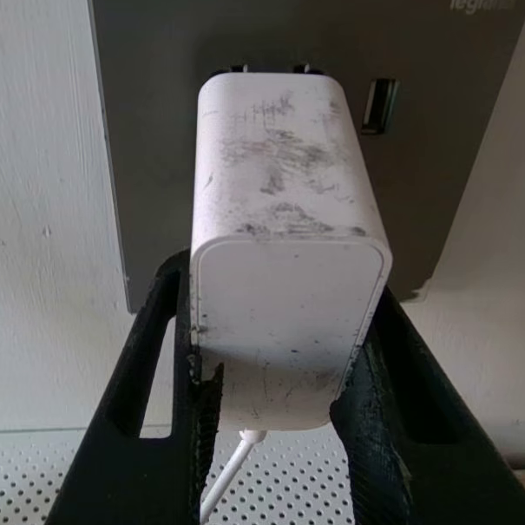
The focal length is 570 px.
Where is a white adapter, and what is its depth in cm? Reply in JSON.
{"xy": [291, 258], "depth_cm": 8.3}
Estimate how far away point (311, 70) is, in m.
0.116
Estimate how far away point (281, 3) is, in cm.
10.8
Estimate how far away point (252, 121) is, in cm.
10.1
